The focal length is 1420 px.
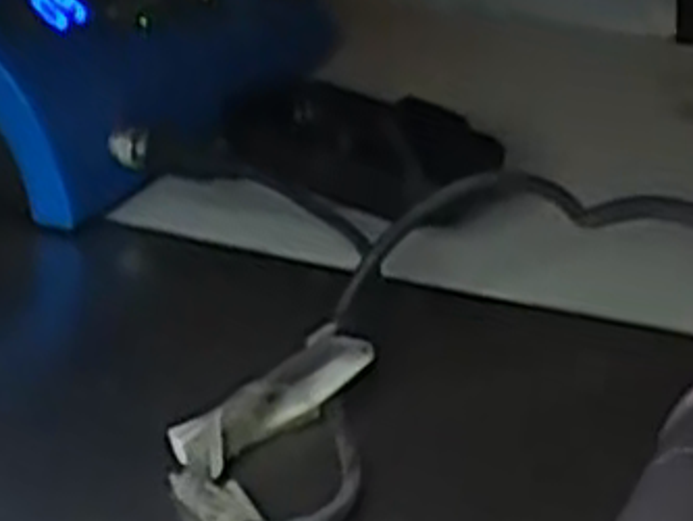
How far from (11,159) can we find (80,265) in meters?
0.043

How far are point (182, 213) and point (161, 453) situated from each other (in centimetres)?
15.4

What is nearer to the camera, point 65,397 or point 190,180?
point 65,397

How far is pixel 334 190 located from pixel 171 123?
63 millimetres

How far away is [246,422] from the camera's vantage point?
14.82 inches

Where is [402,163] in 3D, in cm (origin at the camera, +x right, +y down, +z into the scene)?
(1.9, -3.3, 48.7)

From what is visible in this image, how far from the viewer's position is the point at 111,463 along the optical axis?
0.372 meters

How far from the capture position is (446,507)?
0.360 m

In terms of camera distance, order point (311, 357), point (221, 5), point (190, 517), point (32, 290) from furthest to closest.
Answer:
point (221, 5)
point (32, 290)
point (311, 357)
point (190, 517)

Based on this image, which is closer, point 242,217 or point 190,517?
point 190,517

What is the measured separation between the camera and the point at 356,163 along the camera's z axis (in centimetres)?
49.6

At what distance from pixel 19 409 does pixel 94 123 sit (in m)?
0.135

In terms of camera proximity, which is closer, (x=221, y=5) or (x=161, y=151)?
(x=161, y=151)

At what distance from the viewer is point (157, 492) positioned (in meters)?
0.359

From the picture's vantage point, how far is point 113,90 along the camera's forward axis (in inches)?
20.32

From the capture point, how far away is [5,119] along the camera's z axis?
19.12 inches

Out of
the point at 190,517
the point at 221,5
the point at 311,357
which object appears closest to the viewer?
the point at 190,517

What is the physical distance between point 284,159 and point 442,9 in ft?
1.057

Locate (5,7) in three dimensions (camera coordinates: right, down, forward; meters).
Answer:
(-0.117, -0.087, 0.502)

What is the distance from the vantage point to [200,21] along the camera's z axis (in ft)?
1.825

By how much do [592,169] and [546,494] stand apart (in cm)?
27.3

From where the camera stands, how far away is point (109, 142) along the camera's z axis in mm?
510

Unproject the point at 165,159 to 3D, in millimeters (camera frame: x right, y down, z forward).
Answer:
(-64, -36, 510)
